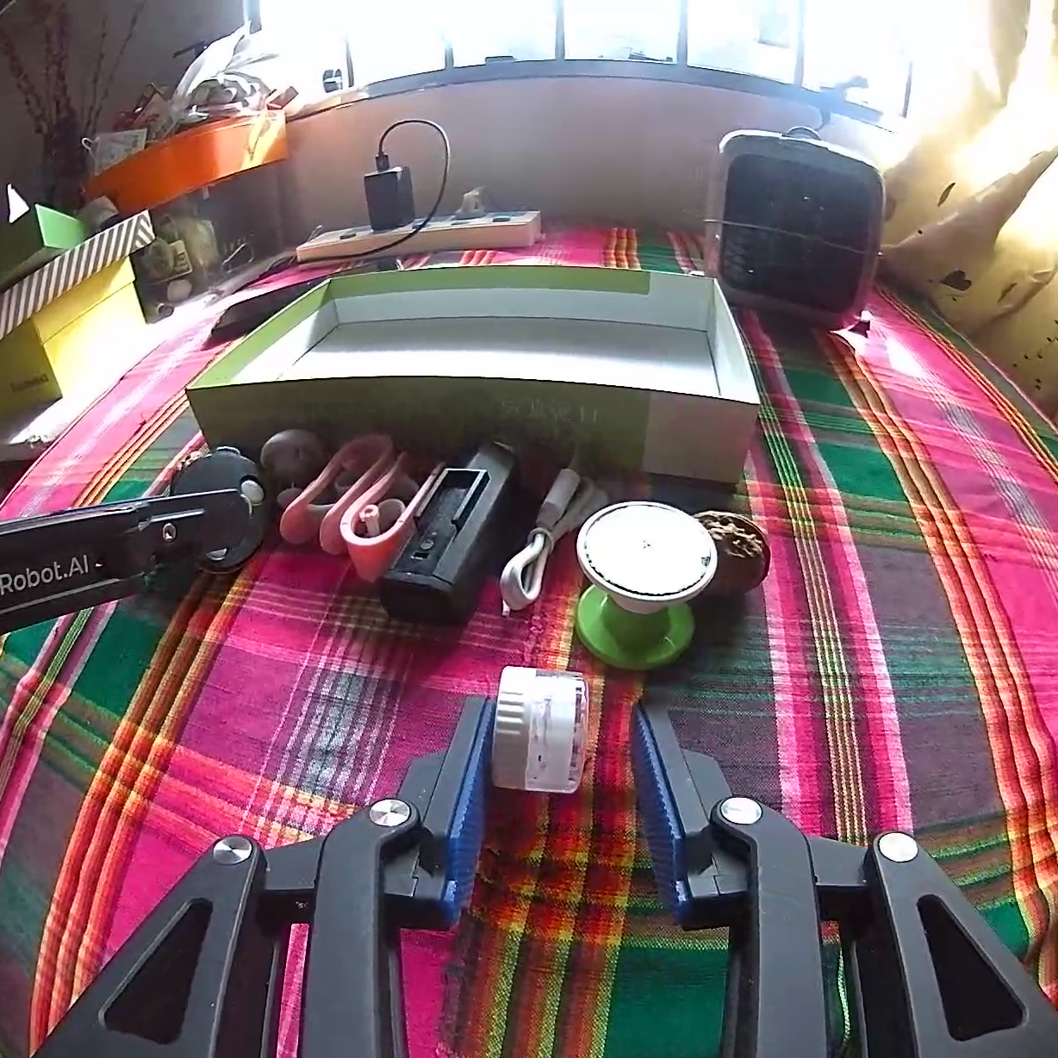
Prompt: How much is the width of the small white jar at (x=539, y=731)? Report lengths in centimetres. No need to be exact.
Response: 2 cm

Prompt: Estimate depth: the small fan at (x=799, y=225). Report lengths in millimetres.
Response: 254 mm

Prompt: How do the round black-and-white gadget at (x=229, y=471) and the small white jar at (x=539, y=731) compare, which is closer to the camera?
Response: the small white jar

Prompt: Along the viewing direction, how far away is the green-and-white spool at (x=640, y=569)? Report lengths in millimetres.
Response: 122 mm

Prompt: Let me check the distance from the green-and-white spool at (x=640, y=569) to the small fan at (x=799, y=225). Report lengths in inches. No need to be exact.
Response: 11 in

